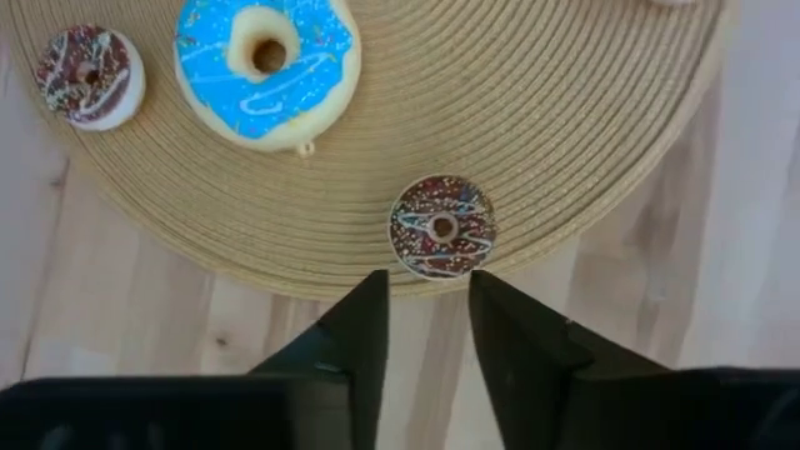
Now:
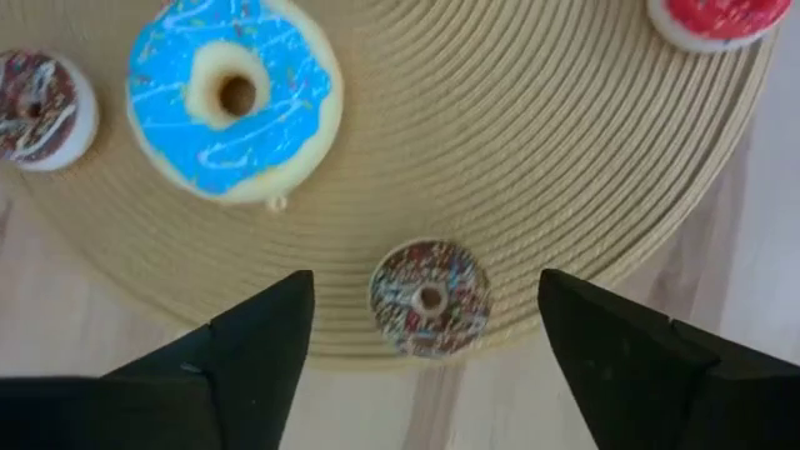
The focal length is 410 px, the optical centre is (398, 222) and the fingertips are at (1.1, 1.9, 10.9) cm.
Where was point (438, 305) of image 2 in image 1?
[450, 232]
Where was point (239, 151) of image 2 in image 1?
[274, 99]
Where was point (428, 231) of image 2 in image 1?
[438, 170]
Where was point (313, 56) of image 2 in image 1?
[336, 15]
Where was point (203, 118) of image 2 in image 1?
[242, 72]
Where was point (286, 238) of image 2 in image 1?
[314, 181]
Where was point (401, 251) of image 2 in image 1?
[416, 185]
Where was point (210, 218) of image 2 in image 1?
[247, 165]
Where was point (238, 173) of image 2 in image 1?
[274, 117]
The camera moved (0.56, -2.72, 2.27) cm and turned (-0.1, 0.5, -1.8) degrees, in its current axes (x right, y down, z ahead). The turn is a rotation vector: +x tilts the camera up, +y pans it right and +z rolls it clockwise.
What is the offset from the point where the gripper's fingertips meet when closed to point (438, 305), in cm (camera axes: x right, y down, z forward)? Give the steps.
Match in image 1: (450, 232)
Lens distortion: small
Corrected for the turn = (450, 232) rotated by (0.1, -0.5, 1.8) degrees = (446, 233)
Parallax in y = 233 - 305 = -72 px
Pixels from centre = 233 - 222 = 11 px
Depth = (focal length * move down - pixels from centre * move ahead) / parallax = (410 * (-2.72) - 11 * 2.27) / (-72) = (-1115.2 - 24.97) / (-72) = -1140.17 / (-72) = 15.8 cm
Right of the camera = (x - centre x) * depth / focal length = (438 - 398) * 15.8 / 410 = 1.5 cm
Down from the camera = (y - centre y) * depth / focal length = (305 - 222) * 15.8 / 410 = 3.2 cm
From the fingertips = (right, down, depth) - fingertips = (1.5, 3.2, 15.8) - (1.1, 1.9, 10.9) = (0.4, 1.3, 4.9) cm
Between the fingers? no
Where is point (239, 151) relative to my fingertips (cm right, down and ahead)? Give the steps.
Match in image 1: (274, 99)
Lens distortion: small
Corrected for the turn = (274, 99) rotated by (0.1, -0.5, 1.8) degrees = (274, 94)
Parallax in y = 94 - 151 = -57 px
Pixels from centre = 94 - 222 = -128 px
Depth = (focal length * move down - pixels from centre * move ahead) / parallax = (410 * (-2.72) - (-128) * 2.27) / (-57) = (-1115.2 - (-290.56)) / (-57) = -824.64 / (-57) = 14.5 cm
Right of the camera = (x - centre x) * depth / focal length = (239 - 398) * 14.5 / 410 = -5.6 cm
Down from the camera = (y - centre y) * depth / focal length = (151 - 222) * 14.5 / 410 = -2.5 cm
From the fingertips = (right, down, depth) - fingertips = (-5.6, -2.5, 14.5) - (1.1, 1.9, 10.9) = (-6.7, -4.4, 3.6) cm
Between the fingers? no
